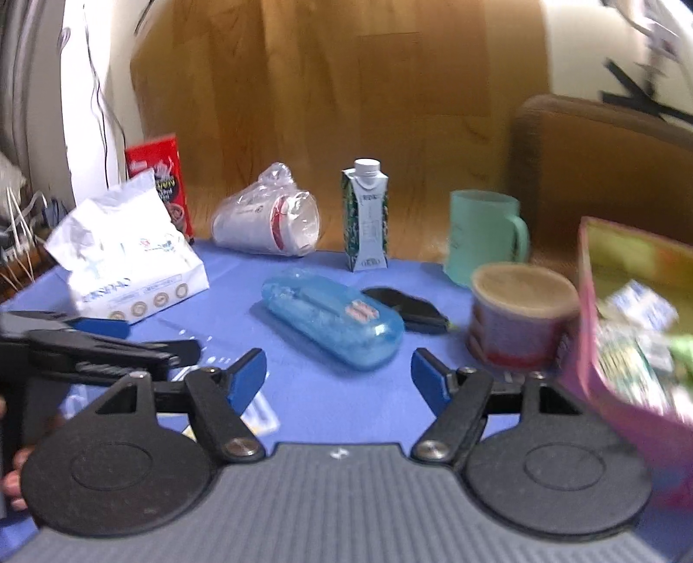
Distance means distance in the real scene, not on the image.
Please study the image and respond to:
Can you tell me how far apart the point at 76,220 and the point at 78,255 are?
0.039m

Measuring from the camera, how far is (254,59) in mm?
418

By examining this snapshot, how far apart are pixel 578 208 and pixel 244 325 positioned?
40.7 cm

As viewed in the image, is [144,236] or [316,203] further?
[316,203]

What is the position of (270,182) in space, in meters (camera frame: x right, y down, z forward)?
(-0.099, -0.139, 0.454)

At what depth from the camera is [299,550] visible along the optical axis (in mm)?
33

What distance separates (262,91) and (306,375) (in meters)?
0.436

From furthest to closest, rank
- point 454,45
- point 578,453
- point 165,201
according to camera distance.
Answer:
point 165,201
point 454,45
point 578,453

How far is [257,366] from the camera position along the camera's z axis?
0.120 meters

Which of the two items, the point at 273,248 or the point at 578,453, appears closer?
the point at 578,453

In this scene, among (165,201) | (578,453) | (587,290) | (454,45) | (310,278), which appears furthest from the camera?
(165,201)

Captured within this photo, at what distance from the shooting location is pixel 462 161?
1.262 feet

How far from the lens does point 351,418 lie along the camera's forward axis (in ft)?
0.594

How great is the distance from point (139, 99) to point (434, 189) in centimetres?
61.8

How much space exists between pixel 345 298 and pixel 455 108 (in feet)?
0.974

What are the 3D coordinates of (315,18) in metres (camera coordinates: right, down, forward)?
(-0.031, -0.376, 0.357)

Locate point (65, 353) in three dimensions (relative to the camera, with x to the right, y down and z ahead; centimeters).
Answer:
(-13.3, 3.7, 11.2)

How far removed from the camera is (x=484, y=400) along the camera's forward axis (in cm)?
7.6

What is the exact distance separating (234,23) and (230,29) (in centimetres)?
1.3

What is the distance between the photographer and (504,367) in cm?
19.8

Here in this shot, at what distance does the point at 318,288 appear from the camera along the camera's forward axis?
0.270 m

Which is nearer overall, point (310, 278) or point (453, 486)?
point (453, 486)

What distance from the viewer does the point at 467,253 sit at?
32.3 centimetres
